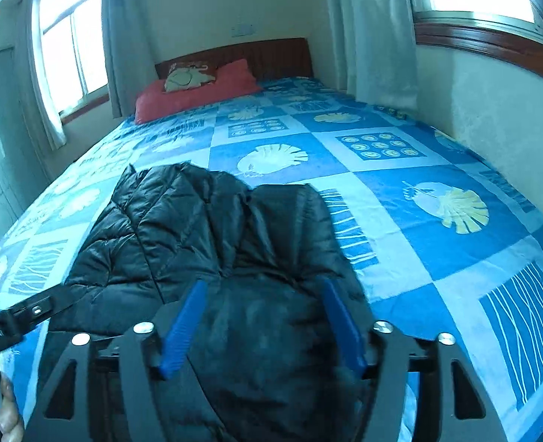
Looking at this photo, what's the depth of the small cream-patterned cushion seen at (186, 78)? -> Roughly 1.14m from the viewpoint.
What depth does the camera see the dark wooden headboard seen at (265, 56) at? -> Around 1.36m.
So how far is the dark wooden headboard seen at (265, 56) from the small cream-patterned cushion seen at (186, 78)? -> Roughly 0.61m.
ok so point (415, 85) and point (258, 35), which one is further away from the camera in this shot -> Point (258, 35), by depth.
Tell me if point (147, 166) is nearer to the camera than 1m. -> yes
What depth does the camera see point (209, 49) at? -> Roughly 1.29m.
For point (280, 62) and point (409, 387), whose distance to the camera is larger? -> Point (280, 62), by depth.
What distance is point (143, 71) from the camera at? -> Looks like 1.26m.
